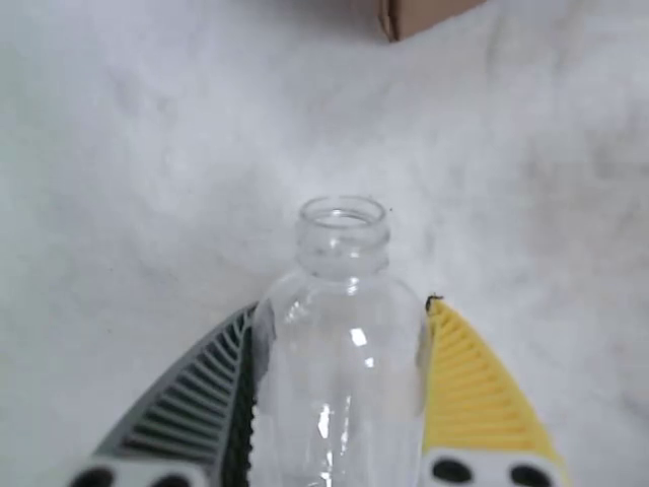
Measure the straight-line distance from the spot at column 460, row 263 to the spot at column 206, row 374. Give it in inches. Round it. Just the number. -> 3
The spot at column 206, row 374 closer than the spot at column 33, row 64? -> yes
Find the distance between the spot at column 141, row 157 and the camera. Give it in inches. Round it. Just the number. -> 6
